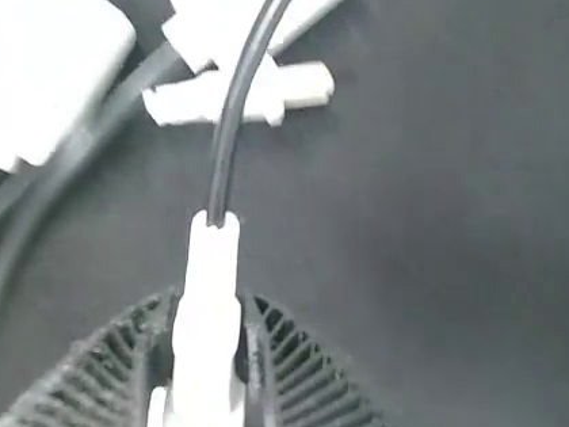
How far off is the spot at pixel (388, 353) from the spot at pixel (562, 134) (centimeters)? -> 9 cm
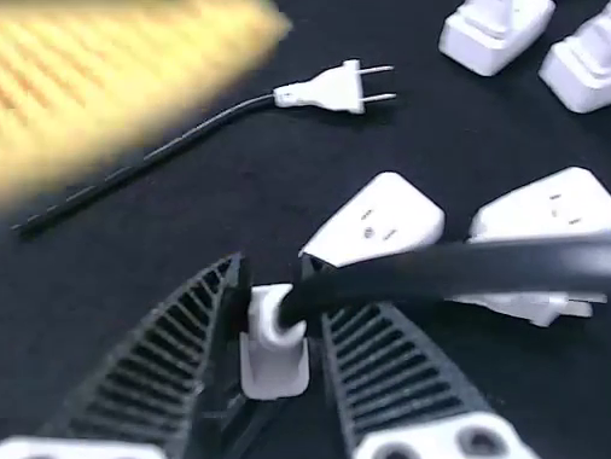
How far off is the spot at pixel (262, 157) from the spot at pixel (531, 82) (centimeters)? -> 13 cm
